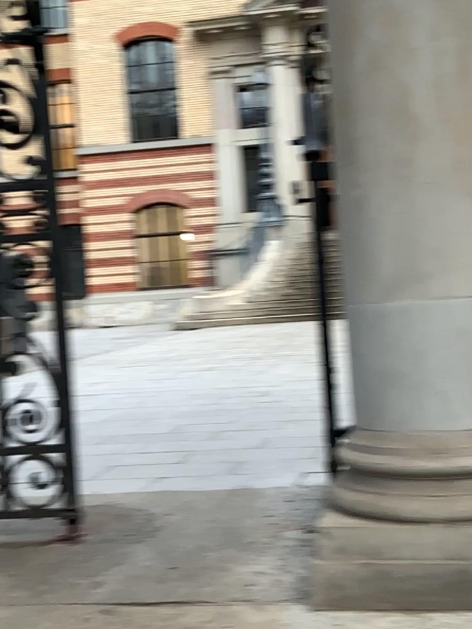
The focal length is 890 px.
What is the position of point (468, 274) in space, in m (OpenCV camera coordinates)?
(0.52, -0.09, 1.96)

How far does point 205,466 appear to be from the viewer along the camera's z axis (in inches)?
148

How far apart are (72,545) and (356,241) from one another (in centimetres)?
127

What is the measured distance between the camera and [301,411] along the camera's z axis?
4699 mm

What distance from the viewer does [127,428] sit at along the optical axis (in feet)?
15.1

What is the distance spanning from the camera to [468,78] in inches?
77.3

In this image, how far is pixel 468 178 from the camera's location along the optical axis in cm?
196

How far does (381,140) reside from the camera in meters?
1.97

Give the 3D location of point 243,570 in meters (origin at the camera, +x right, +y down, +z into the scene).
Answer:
(0.02, 0.64, 2.24)

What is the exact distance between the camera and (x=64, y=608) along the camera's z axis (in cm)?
205

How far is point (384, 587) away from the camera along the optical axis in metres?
1.88

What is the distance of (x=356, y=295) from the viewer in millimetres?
2023

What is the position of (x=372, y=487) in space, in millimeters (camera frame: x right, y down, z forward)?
(305, 384, 1973)
